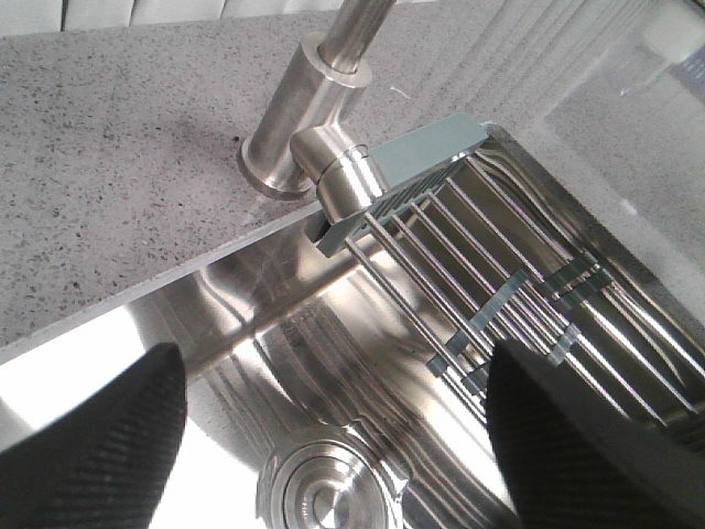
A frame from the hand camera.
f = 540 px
Query: Is it more than 30 centimeters from the camera to point x=360, y=434? Yes or no?
Result: Yes
Query: What depth does the camera see point x=281, y=180 at? Tell me briefly.
Result: Its depth is about 34.1 centimeters.
Query: How far off is point x=575, y=99 from whoever took this picture? Tell me briefly.
Result: The depth is 71.2 centimeters.
Query: Looking at this photo, what's the depth of point x=587, y=319? Tell me briefly.
Result: 52.5 centimeters.
Query: Which has the larger depth value, point x=263, y=60 or point x=576, y=332? Tell me briefly.
Result: Point x=576, y=332 is the more distant one.
Query: what is distance between point x=587, y=319 and point x=281, y=180
Tell me briefly.
Result: Somewhere around 35.0 centimeters.
Query: Taking depth into account, what's the distance between point x=576, y=332 and point x=360, y=434? Tell me briefly.
Result: I'd say 23.1 centimeters.
